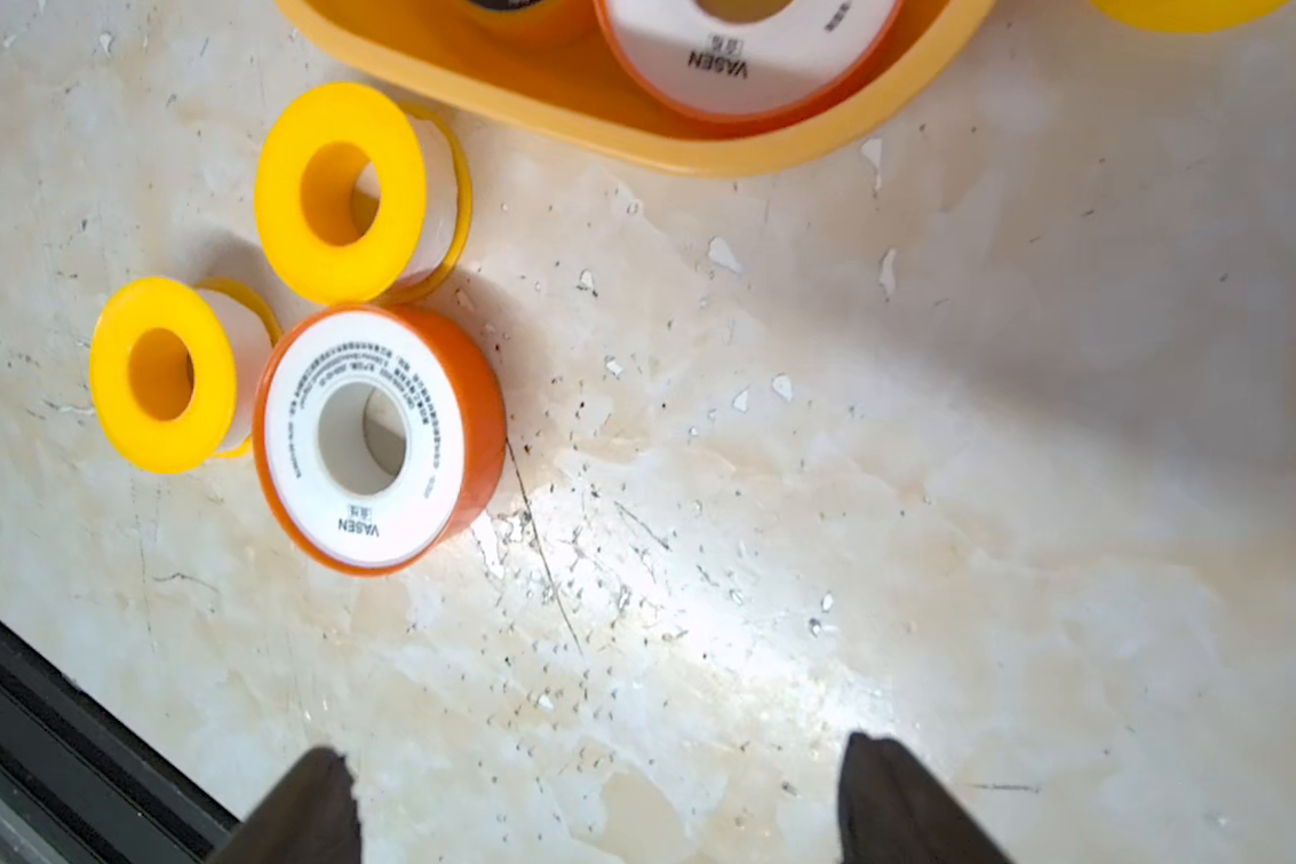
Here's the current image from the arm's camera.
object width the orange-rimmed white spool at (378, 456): 0.076 m
